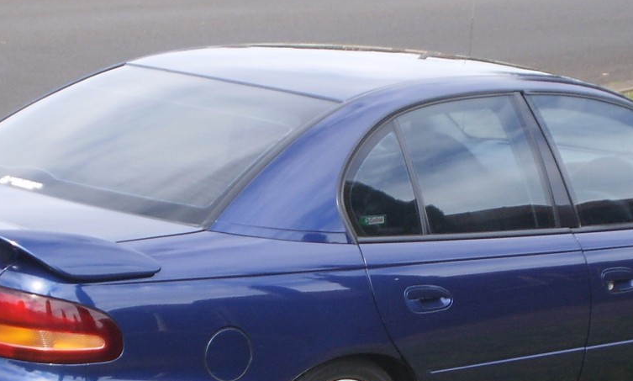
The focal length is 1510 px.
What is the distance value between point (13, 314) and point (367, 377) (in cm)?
111

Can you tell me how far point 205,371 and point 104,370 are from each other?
0.97 feet

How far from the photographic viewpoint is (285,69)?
5.23m

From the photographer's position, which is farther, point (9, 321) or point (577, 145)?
point (577, 145)

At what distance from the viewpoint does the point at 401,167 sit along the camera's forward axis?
470 centimetres

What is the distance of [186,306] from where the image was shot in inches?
159

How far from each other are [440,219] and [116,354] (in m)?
1.24

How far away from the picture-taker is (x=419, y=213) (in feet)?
15.3

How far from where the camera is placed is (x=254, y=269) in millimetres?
4196

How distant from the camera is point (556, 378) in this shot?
4.93m

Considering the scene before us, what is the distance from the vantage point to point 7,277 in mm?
3920

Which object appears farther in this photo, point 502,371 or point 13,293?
point 502,371

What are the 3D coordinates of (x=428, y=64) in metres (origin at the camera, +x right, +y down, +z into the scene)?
(0.40, -0.45, 5.37)

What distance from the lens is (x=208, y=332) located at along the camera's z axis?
4076mm

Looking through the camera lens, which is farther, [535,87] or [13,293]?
[535,87]

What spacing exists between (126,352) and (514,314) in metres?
1.38

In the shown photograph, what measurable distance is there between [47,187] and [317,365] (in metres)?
1.05

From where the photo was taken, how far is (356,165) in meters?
4.59

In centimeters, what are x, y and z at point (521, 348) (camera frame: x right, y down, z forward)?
(66, 50, 479)

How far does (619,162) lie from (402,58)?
872 millimetres

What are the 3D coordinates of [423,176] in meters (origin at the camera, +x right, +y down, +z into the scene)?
(0.34, -0.04, 4.74)
